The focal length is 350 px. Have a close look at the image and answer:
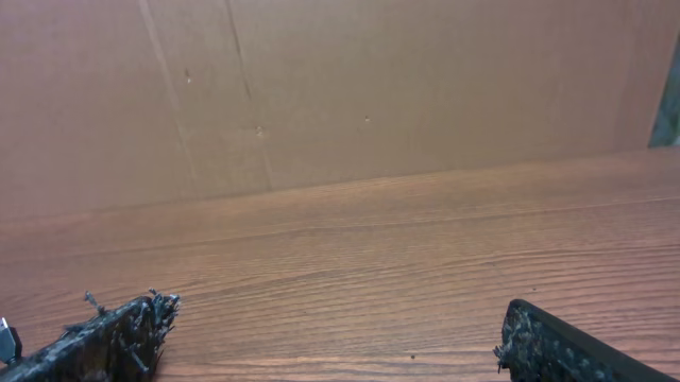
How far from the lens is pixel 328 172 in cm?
64.0

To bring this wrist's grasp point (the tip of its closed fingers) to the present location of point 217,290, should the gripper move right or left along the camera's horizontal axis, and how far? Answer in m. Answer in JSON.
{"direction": "left", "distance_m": 0.143}

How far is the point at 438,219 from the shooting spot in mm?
477

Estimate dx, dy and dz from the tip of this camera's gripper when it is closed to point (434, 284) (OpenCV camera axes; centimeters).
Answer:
(10.2, 6.6, 26.9)

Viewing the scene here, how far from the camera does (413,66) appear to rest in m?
0.55

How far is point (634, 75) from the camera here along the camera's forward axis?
0.54 meters

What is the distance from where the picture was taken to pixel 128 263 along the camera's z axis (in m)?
0.50

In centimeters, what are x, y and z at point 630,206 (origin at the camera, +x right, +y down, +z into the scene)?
(37.6, 2.2, 43.7)

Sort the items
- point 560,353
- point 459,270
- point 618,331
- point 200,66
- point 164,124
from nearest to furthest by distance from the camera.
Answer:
point 560,353
point 618,331
point 459,270
point 200,66
point 164,124

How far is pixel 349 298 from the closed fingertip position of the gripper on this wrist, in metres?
0.28

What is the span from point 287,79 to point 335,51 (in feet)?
0.30

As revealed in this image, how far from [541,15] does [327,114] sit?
1.172 feet

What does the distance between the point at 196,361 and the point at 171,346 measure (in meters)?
0.04

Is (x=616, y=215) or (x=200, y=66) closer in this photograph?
(x=616, y=215)

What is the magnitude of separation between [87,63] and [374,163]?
0.52m

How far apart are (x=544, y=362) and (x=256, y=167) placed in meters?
0.60

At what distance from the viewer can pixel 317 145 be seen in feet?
2.03

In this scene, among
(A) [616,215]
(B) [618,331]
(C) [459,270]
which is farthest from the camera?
(A) [616,215]

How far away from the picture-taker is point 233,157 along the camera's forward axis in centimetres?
64.0

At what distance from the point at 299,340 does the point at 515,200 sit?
1.184 ft

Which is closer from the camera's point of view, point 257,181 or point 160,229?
point 160,229

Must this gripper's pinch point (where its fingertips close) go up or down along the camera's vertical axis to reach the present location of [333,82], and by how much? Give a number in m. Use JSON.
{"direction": "up", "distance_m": 0.213}

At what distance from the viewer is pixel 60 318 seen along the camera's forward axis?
1.329ft

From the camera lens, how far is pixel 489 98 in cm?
56.8

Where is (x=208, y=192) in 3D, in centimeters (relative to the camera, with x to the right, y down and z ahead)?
(-25.1, 0.6, 67.3)

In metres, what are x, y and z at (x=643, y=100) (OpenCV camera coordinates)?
(0.497, -0.145, 0.555)
